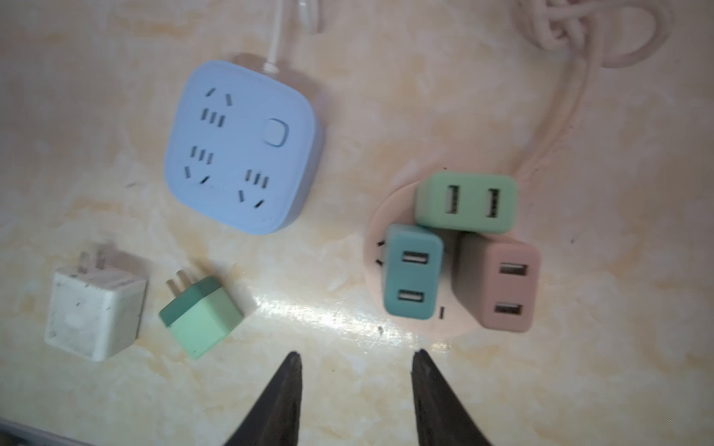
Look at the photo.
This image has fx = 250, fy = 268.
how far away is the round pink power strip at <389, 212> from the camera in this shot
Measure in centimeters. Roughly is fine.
Depth: 16 cm.
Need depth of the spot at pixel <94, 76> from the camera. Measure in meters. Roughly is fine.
Roughly 0.21 m.
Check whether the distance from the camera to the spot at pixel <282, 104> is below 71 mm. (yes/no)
no
